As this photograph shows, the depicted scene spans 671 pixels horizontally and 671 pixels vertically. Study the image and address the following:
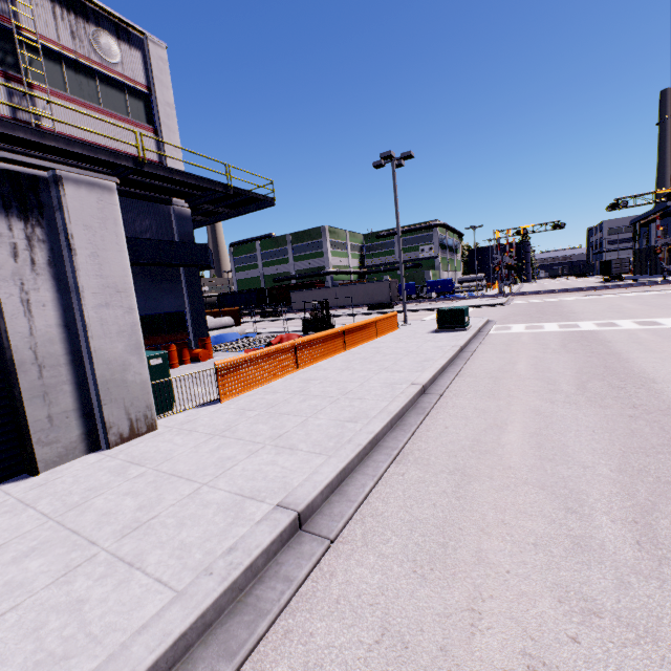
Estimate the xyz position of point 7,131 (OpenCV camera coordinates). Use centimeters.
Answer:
(-861, -536, 882)

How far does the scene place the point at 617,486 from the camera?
4004 mm

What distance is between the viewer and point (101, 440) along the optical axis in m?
6.14

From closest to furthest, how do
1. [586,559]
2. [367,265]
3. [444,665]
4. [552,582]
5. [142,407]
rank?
[444,665]
[552,582]
[586,559]
[142,407]
[367,265]

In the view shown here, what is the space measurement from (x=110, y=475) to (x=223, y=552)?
2995 mm

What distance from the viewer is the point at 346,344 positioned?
1405 cm

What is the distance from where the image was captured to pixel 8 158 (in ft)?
16.5

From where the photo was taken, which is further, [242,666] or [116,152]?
[116,152]

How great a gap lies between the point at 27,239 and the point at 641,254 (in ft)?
277

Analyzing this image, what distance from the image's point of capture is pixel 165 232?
52.2ft

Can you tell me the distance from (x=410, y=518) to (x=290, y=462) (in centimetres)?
185

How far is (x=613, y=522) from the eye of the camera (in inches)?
136

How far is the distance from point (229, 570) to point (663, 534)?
413 centimetres

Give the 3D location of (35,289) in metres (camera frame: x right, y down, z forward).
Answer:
(-4.85, -0.74, 5.41)

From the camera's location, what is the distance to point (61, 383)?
5676 mm

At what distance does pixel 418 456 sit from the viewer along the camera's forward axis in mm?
5211

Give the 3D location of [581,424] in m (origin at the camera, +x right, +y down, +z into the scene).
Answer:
(4.20, 1.51, 5.73)

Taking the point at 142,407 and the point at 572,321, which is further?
the point at 572,321

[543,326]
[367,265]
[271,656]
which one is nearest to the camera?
[271,656]

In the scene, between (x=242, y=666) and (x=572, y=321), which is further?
(x=572, y=321)

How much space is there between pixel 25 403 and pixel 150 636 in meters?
4.65

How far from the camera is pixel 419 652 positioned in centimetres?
242

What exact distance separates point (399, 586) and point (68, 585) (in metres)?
2.99
